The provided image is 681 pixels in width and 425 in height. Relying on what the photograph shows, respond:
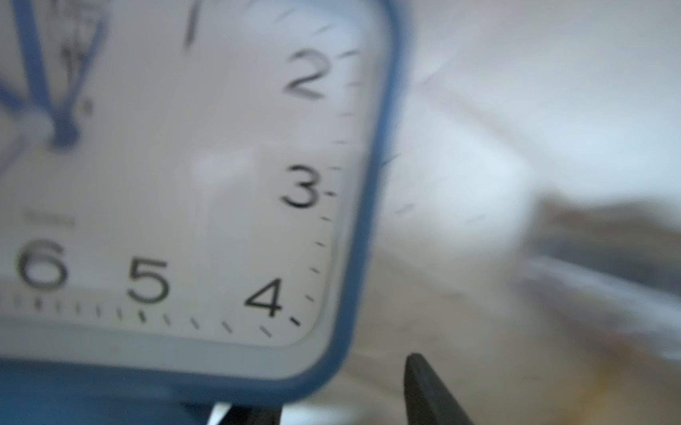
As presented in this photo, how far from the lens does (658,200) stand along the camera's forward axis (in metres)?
0.12

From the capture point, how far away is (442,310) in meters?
0.11

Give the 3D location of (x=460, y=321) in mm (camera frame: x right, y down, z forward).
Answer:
(52, 44, 114)

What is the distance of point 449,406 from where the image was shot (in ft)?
0.23

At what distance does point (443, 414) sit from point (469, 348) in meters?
0.06

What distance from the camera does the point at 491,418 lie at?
12.2 cm

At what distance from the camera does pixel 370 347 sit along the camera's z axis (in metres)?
0.11

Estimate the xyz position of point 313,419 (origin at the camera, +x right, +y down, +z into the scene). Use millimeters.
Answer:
(-11, 80, 109)

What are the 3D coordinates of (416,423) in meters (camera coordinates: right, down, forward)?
(0.023, 0.060, 0.080)

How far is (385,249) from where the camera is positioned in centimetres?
10.5

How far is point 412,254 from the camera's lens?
10.7cm

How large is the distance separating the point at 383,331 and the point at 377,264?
0.03m

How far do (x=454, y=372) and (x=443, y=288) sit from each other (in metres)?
0.04

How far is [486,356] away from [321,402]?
0.07m

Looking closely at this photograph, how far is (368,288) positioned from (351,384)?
4.0 cm

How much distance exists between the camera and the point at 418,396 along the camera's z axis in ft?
0.26

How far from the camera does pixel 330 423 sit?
11.1 centimetres
